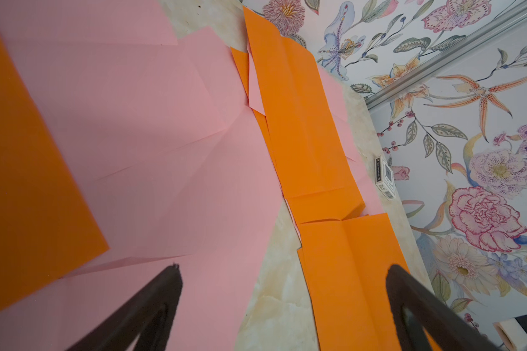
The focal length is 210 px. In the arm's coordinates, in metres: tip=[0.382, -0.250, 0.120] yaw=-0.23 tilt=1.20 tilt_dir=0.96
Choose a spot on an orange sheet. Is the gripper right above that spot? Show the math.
Orange sheet: at (44, 238)
Where the gripper would land: (187, 289)
Offset right in the image ≈ -0.088 m
Offset up in the image ≈ 0.020 m
Image right, in the arm's axes = (cos(yaw), sin(yaw)) = (cos(-0.23), sin(-0.23)) = (0.974, -0.228)
Image up, in the arm's axes = (-sin(yaw), cos(yaw)) = (0.228, 0.974)
Move = offset right * image right + offset up * image up = -0.088 * (0.974, -0.228) + 0.020 * (0.228, 0.974) = (-0.081, 0.040) m
New position = tip + move = (0.382, -0.250) + (-0.081, 0.040) = (0.301, -0.210) m
Distance to move = sqrt((-0.081)^2 + 0.040^2) = 0.090 m
Lined up (within 0.02 m)? 0.090 >= 0.02, so no
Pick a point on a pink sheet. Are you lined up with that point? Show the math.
Pink sheet: at (94, 9)
Where the gripper would land: (187, 289)
Offset right in the image ≈ -0.134 m
Offset up in the image ≈ 0.196 m
Image right, in the arm's axes = (cos(yaw), sin(yaw)) = (cos(-0.23), sin(-0.23)) = (0.974, -0.228)
Image up, in the arm's axes = (-sin(yaw), cos(yaw)) = (0.228, 0.974)
Move = offset right * image right + offset up * image up = -0.134 * (0.974, -0.228) + 0.196 * (0.228, 0.974) = (-0.086, 0.221) m
New position = tip + move = (0.382, -0.250) + (-0.086, 0.221) = (0.296, -0.029) m
Distance to move = sqrt((-0.086)^2 + 0.221^2) = 0.237 m
Lined up (within 0.02 m)? 0.237 >= 0.02, so no
